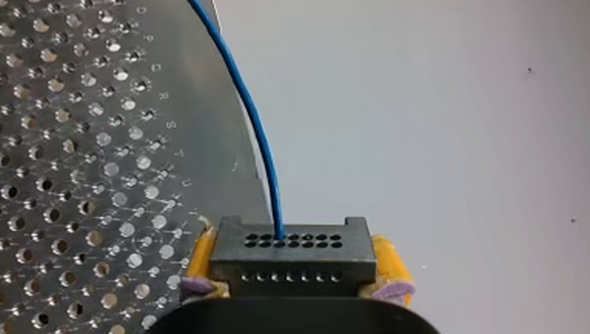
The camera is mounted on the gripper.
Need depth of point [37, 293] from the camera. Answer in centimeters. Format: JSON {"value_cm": 27.7}
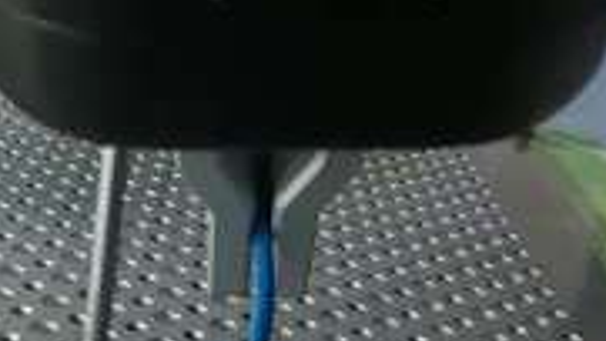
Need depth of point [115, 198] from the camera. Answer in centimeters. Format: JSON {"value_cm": 29.1}
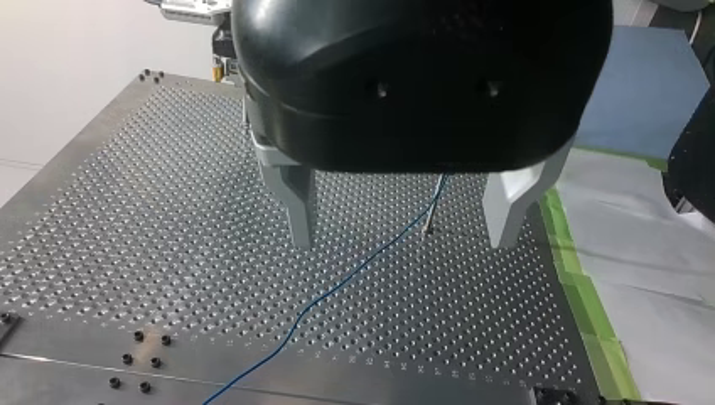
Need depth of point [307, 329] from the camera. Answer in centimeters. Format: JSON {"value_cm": 60.8}
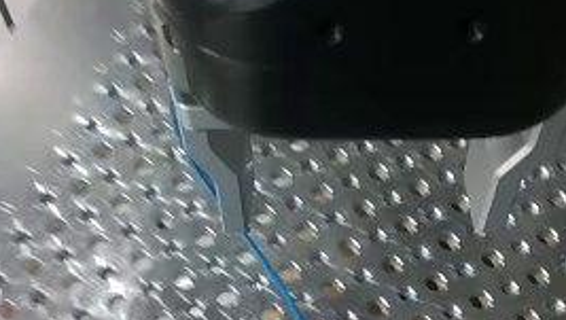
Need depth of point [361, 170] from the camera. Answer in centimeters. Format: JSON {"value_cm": 29.6}
